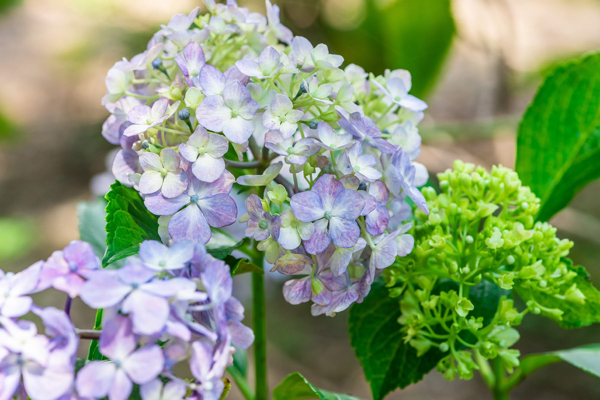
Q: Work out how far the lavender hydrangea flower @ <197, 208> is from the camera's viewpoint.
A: 0.343 m
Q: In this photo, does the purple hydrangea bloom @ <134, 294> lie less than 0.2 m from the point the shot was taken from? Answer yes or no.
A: no
